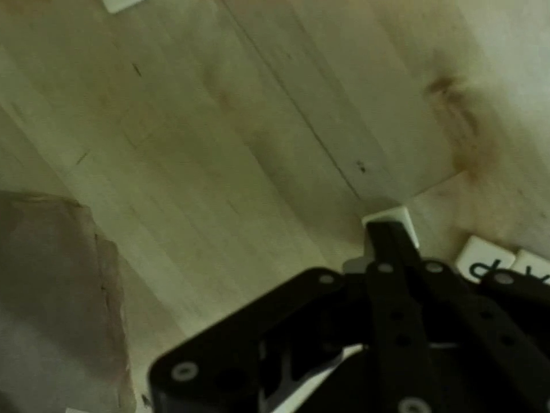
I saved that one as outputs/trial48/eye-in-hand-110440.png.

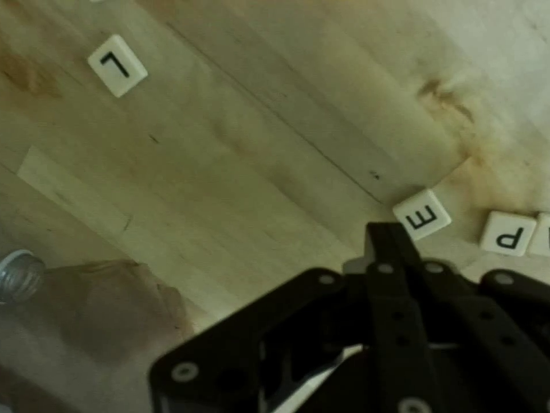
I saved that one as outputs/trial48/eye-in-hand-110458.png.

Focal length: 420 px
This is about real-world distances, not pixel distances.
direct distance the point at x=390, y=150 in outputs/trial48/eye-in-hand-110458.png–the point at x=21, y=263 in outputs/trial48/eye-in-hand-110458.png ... 7.6 inches
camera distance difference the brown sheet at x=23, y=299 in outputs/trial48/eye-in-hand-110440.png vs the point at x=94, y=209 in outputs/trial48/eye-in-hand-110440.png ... 1.3 inches
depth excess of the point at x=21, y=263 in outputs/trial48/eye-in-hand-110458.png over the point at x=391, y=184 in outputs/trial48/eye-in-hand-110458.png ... 1.9 inches
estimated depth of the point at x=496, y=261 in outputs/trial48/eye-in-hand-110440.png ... 6.2 inches
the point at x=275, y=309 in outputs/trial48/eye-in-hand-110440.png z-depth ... 4.2 inches
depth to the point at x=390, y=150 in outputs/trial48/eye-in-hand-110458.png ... 6.8 inches
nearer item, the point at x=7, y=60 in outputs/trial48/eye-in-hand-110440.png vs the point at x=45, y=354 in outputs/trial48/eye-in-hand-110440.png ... the point at x=7, y=60 in outputs/trial48/eye-in-hand-110440.png
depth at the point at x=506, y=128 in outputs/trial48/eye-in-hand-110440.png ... 5.7 inches
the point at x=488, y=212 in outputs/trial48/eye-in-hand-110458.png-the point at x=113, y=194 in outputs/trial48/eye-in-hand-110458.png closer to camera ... the point at x=488, y=212 in outputs/trial48/eye-in-hand-110458.png
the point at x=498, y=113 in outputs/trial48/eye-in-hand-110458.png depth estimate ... 6.1 inches
